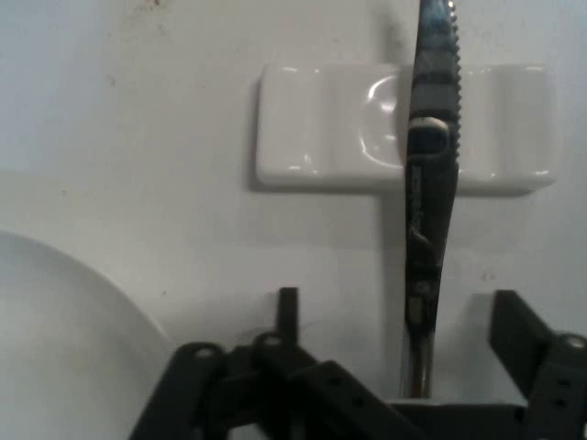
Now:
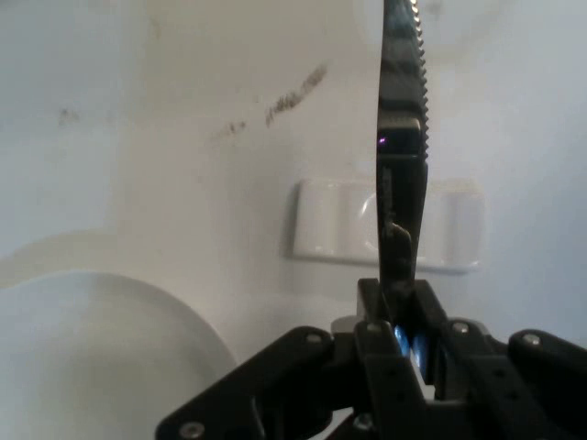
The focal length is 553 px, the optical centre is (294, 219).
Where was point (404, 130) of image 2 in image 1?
moved
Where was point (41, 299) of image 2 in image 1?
out of view
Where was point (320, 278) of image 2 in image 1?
[304, 217]
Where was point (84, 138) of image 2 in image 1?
out of view
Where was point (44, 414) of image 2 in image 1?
out of view
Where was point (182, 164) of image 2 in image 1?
[84, 59]
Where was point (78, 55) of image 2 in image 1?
out of view
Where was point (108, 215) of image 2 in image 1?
out of view
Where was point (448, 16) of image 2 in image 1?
out of view
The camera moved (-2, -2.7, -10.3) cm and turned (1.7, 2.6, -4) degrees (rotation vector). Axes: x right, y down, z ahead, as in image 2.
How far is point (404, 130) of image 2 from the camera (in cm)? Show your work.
In image 1: it moved, so can't triangulate
Depth ≈ 15.8 cm
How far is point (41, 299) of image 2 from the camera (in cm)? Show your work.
In image 1: out of view, so can't triangulate
Depth ≈ 29.5 cm
